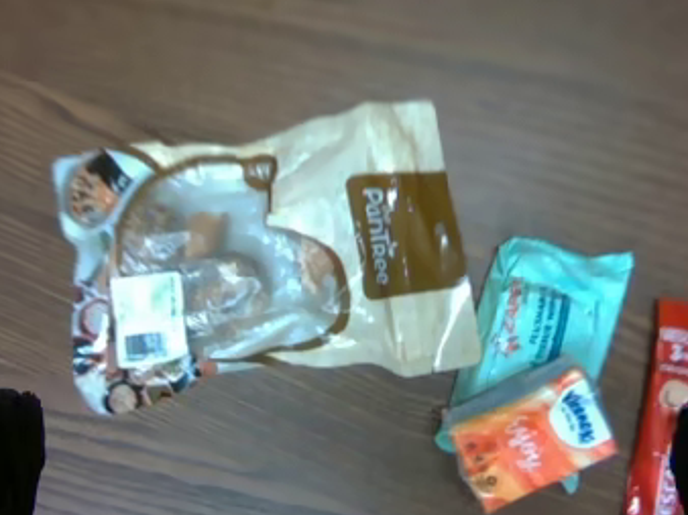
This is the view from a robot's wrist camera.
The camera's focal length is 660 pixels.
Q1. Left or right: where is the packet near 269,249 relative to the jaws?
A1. left

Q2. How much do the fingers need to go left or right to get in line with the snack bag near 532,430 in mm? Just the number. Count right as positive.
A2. +84

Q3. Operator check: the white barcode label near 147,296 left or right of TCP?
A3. left

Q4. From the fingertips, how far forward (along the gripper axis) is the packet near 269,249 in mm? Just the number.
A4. 251

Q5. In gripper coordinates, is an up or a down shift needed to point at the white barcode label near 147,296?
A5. down

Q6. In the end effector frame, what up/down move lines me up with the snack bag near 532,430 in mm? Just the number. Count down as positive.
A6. +176

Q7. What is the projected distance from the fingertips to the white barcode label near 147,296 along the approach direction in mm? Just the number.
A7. 229

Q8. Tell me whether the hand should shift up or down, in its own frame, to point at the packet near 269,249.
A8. down

